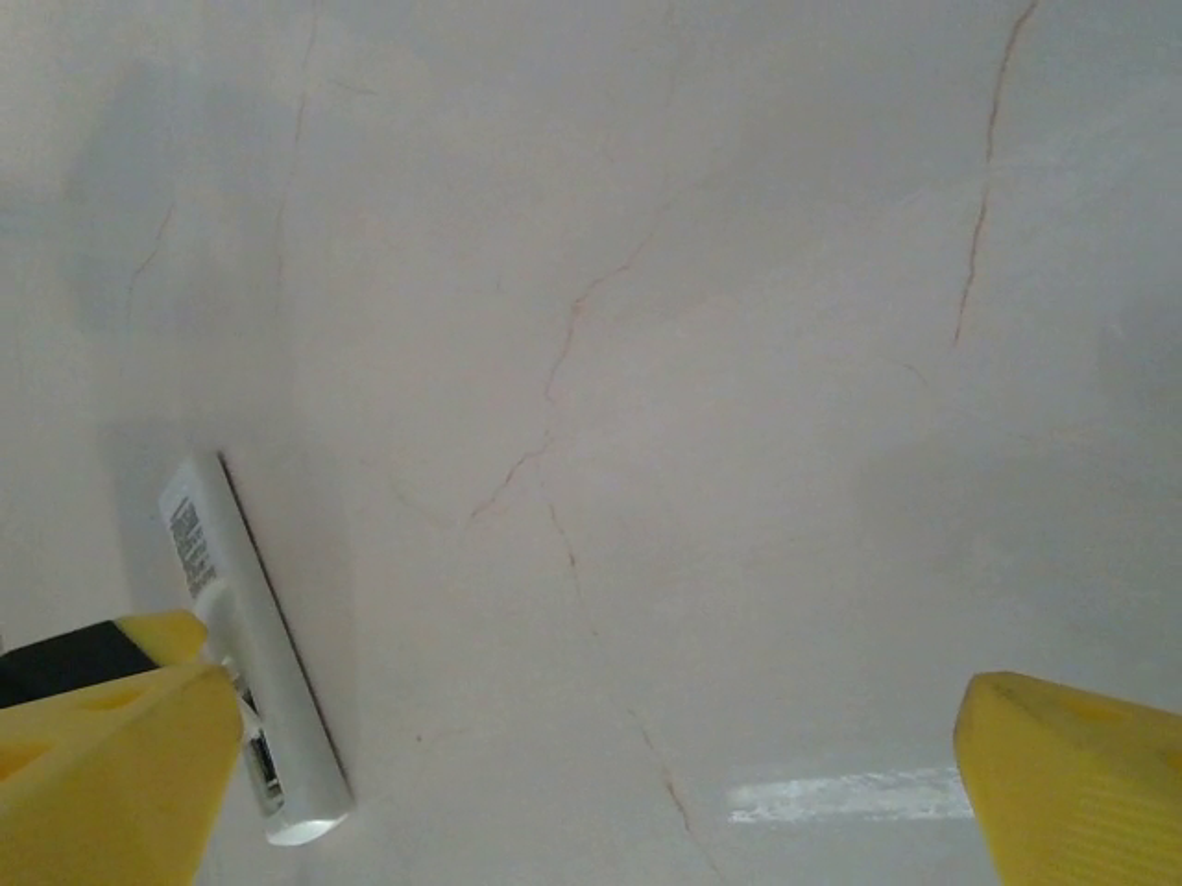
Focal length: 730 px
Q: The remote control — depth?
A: 31.5 cm
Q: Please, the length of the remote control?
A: 18.0 cm
